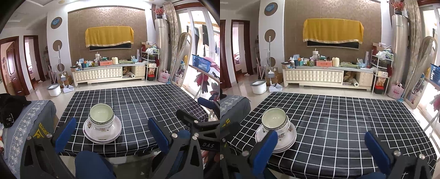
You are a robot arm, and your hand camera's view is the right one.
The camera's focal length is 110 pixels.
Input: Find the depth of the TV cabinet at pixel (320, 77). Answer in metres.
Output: ~1.91 m
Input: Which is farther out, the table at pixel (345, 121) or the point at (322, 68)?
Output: the point at (322, 68)
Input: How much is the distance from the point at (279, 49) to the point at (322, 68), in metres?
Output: ~1.13 m
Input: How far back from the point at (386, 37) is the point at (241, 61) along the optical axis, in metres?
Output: ~1.11 m
